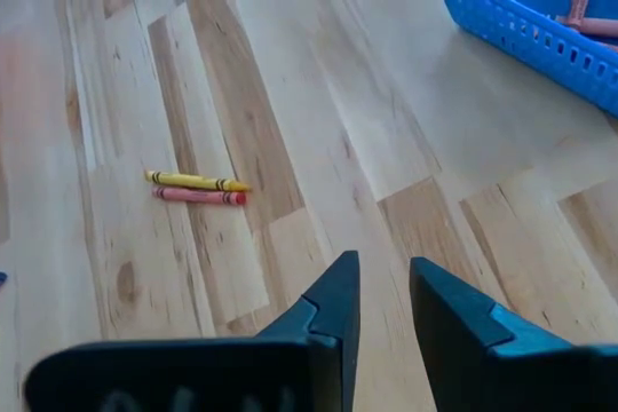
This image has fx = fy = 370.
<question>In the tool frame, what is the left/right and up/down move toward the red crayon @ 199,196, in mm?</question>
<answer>Move the gripper 125 mm left and 31 mm down.</answer>
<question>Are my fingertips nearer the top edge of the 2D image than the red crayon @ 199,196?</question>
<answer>No.</answer>
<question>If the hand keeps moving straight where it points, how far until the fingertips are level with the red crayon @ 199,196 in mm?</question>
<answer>I'd say 157 mm.</answer>
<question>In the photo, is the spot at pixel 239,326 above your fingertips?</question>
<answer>No.</answer>
